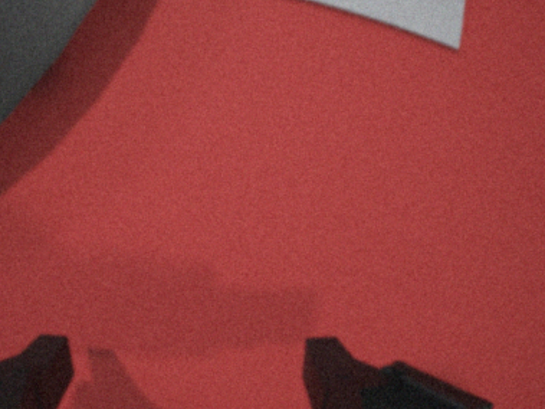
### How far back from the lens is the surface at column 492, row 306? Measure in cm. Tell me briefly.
15.1 cm from the camera.

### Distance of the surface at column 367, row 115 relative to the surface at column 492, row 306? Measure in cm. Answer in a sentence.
That's roughly 9.3 cm.

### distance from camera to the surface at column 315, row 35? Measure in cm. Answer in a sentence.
I'd say 12.0 cm.

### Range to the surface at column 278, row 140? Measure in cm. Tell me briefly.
About 12.5 cm from the camera.

